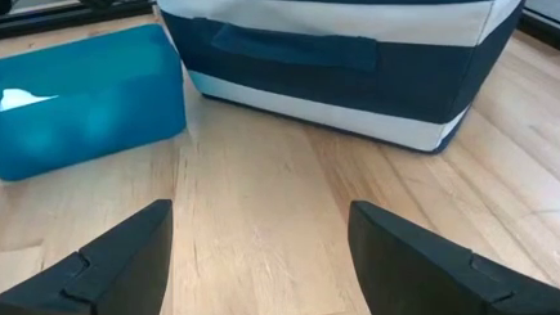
please estimate depth for the spot at [25, 151]
Round it. Say it as you would aloud.

thirty-two centimetres

please estimate depth for the spot at [89, 264]
Round it. Say it as you would aloud.

seven centimetres

please estimate depth for the spot at [241, 179]
Round it. Say it as you would aloud.

thirty-two centimetres

